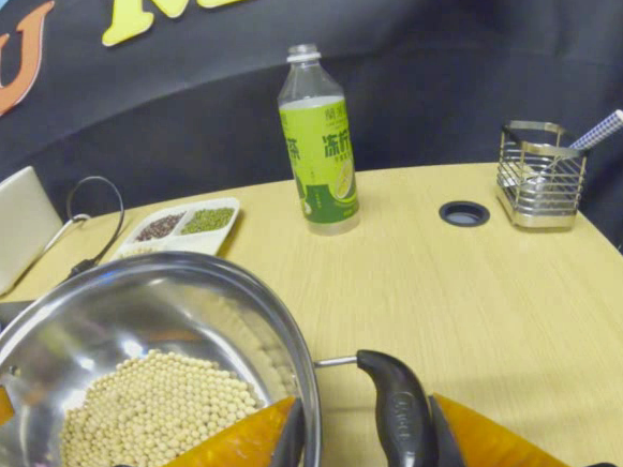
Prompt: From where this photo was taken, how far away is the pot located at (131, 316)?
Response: That's 247 millimetres.

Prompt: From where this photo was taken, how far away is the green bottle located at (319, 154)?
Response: That's 312 millimetres.

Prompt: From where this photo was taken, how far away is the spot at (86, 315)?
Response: That's 238 millimetres.

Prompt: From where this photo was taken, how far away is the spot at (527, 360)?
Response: That's 179 millimetres.

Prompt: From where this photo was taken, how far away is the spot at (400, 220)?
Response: That's 364 millimetres.

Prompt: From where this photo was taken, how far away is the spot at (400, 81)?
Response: That's 525 millimetres.

